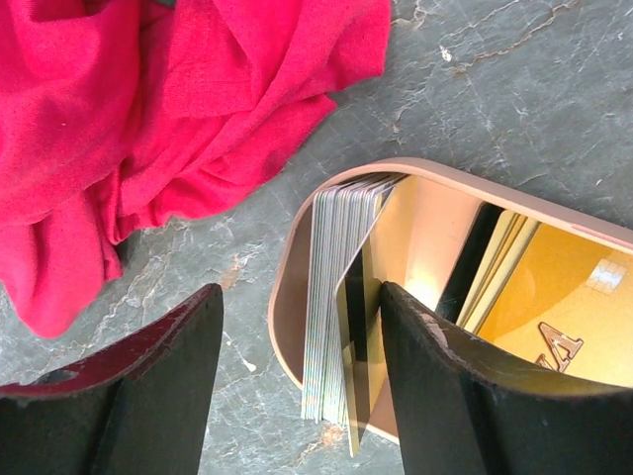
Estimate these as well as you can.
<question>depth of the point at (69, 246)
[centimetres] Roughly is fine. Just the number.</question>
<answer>20</answer>
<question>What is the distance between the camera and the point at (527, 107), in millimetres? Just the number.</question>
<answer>160</answer>
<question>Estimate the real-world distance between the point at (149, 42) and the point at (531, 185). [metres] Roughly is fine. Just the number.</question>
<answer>0.17</answer>
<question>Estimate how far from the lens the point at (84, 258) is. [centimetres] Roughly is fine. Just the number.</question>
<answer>20</answer>
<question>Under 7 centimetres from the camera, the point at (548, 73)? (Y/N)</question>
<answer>N</answer>
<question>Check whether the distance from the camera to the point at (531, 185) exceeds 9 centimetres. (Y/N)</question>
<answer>Y</answer>
